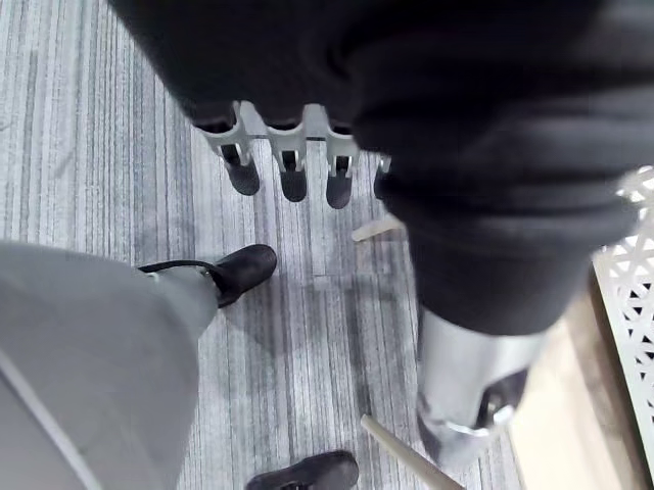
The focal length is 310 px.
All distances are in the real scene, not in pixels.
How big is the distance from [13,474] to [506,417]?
123 millimetres

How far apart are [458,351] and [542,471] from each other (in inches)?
7.67

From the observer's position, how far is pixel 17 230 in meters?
0.48

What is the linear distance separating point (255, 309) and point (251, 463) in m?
0.26

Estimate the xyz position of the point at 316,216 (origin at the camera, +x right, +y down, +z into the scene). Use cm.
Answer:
(-3.7, -7.3, 60.4)

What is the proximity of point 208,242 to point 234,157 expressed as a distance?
43.4 centimetres

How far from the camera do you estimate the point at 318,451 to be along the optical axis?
55.0 centimetres

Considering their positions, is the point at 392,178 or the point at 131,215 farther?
the point at 131,215

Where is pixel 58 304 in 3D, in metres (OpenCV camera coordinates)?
(-0.091, 0.017, 0.102)

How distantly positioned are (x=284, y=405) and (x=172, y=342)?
1.437 feet

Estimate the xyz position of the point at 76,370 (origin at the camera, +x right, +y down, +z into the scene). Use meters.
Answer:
(-0.080, 0.036, 0.096)

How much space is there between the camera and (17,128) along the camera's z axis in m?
0.50

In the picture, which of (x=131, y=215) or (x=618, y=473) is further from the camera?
(x=131, y=215)

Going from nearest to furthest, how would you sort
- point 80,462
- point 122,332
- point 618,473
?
point 80,462 → point 122,332 → point 618,473

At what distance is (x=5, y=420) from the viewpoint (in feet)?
0.25

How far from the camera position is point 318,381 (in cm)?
56.6

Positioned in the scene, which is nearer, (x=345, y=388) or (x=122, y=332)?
(x=122, y=332)

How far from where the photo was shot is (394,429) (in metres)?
0.59

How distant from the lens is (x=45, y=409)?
82 millimetres

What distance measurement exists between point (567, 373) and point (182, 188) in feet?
1.91

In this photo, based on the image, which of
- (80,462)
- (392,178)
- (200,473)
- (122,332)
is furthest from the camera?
(200,473)

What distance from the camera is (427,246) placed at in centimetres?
6.1

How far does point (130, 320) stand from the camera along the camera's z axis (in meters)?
0.14
